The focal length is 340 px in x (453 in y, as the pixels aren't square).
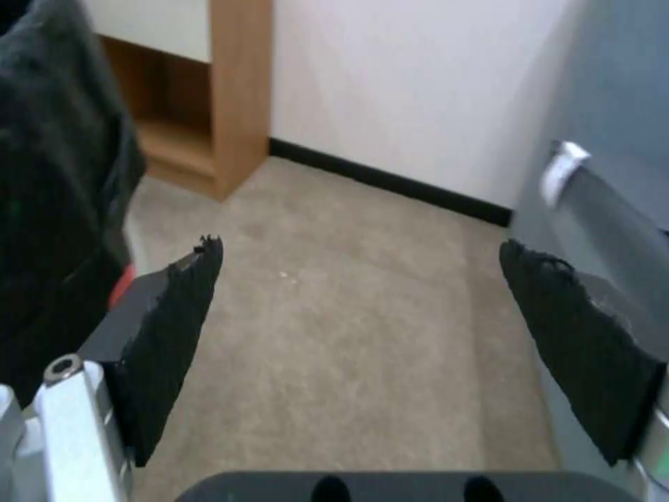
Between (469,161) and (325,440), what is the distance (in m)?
0.796

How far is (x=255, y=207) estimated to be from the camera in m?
0.941

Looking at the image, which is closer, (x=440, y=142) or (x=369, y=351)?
(x=369, y=351)

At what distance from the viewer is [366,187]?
112.7cm

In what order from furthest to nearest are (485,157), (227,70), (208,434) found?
1. (485,157)
2. (227,70)
3. (208,434)

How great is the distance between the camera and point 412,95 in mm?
1006

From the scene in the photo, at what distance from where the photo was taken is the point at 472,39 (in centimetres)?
90.6

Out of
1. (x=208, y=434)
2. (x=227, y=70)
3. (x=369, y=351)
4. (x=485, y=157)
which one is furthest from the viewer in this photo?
(x=485, y=157)

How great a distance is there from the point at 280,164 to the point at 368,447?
2.654 ft

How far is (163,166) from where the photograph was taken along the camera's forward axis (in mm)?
938

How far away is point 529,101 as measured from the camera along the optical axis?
931mm

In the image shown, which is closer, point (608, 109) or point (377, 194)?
point (608, 109)

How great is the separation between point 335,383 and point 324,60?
0.752 metres

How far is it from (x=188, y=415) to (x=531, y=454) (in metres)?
0.546

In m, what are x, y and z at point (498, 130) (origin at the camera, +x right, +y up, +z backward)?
(0.472, 0.265, -0.982)

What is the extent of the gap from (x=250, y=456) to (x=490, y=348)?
502 millimetres

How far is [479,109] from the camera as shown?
3.196 feet

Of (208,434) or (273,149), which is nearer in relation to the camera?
(208,434)

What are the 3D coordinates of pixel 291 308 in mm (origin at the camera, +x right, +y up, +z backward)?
(-89, -86, -695)

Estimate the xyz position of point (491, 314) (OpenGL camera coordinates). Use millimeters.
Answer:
(361, -108, -786)

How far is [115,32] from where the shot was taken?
818mm

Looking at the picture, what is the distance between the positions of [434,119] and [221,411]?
2.744 ft

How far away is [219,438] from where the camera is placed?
493 millimetres
